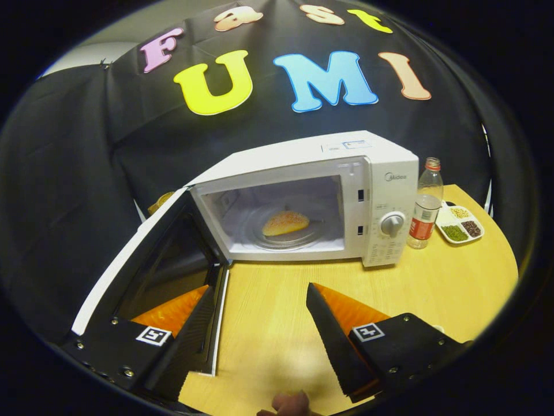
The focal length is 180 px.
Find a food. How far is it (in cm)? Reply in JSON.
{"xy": [288, 221], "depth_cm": 42.6}
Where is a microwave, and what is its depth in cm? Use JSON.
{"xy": [340, 178], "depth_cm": 25.5}
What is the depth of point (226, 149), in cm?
69.2
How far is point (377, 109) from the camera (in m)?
0.46
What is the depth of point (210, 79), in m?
0.53
